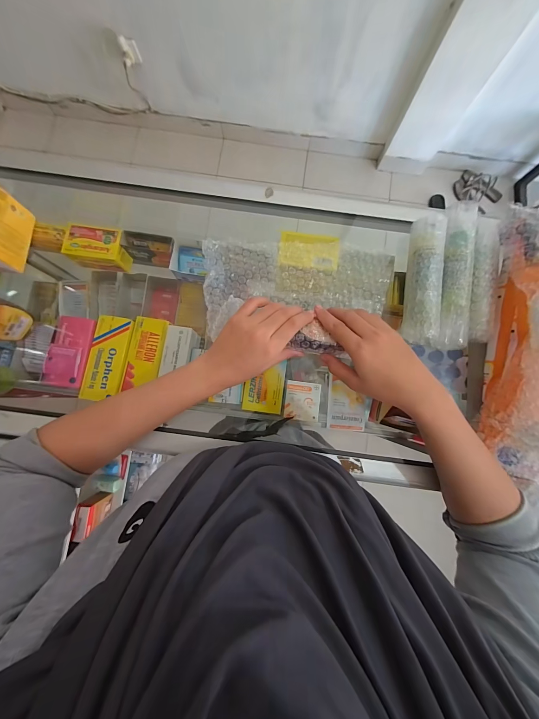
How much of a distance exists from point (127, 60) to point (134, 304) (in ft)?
3.918

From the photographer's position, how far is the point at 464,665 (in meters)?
0.172

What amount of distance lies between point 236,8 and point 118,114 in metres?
0.752

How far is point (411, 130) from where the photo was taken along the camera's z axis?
4.250 feet

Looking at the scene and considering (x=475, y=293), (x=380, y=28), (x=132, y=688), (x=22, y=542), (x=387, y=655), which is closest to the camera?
(x=132, y=688)

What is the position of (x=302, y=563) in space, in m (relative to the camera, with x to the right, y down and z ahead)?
(0.026, 0.161, 0.212)

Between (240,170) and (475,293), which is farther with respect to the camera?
(240,170)

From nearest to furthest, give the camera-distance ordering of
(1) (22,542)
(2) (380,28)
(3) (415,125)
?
(1) (22,542)
(2) (380,28)
(3) (415,125)

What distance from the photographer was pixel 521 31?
95.0 cm

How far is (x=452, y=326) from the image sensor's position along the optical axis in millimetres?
343

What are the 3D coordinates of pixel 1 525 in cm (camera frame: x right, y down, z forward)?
(-21.6, 13.3, 21.7)

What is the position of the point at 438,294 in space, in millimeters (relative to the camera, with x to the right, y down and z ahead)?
(213, -82, 340)

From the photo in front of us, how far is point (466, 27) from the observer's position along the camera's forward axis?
3.124 ft

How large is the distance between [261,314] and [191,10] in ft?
5.336

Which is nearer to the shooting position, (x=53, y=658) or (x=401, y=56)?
(x=53, y=658)

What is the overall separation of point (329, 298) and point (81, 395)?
0.484 m

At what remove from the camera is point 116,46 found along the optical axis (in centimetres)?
115.9

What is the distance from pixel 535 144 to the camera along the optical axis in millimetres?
1347

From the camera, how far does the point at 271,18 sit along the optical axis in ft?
3.558

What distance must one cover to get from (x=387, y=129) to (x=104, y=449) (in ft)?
5.805

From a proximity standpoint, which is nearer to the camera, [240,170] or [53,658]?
[53,658]

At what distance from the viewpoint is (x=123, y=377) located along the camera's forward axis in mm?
519

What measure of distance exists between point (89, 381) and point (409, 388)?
542 mm
